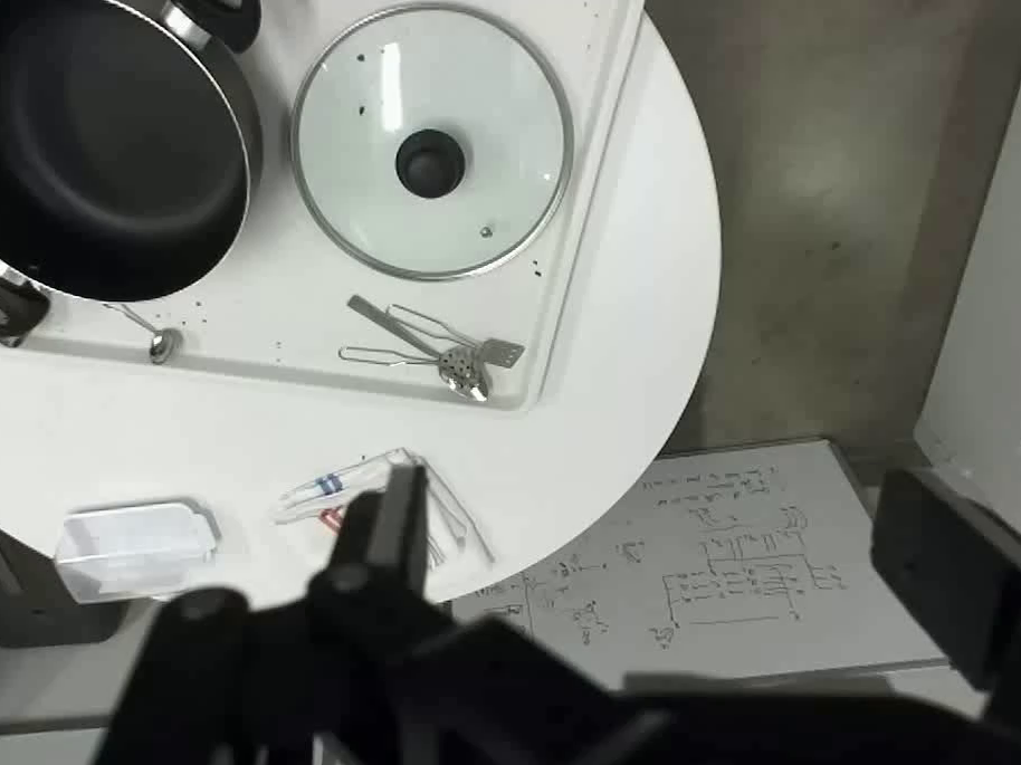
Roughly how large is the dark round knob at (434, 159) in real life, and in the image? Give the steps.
Physical size ~ 5.7 cm
Endpoints: (406, 187), (455, 139)
Size in the image = sqrt((455 - 406)**2 + (187 - 139)**2) = 69 px
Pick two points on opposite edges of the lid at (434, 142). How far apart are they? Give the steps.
Physical size ~ 24.6 cm
Endpoints: (293, 131), (571, 154)
Size in the image = sqrt((571 - 293)**2 + (154 - 131)**2) = 279 px
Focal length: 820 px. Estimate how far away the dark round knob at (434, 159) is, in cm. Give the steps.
Distance = focal length * physical size / size in the image = 820 * 5.7 / 69 = 67.7 cm
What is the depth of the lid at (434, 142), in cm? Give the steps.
Distance = focal length * physical size / size in the image = 820 * 24.6 / 279 = 72.3 cm
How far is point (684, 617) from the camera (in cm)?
135.2
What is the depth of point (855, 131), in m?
1.383
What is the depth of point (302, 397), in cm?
86.5
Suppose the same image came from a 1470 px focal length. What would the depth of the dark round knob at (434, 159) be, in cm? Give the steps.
Distance = focal length * physical size / size in the image = 1470 * 5.7 / 69 = 121.4 cm
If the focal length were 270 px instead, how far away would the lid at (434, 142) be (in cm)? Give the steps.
Distance = focal length * physical size / size in the image = 270 * 24.6 / 279 = 23.8 cm
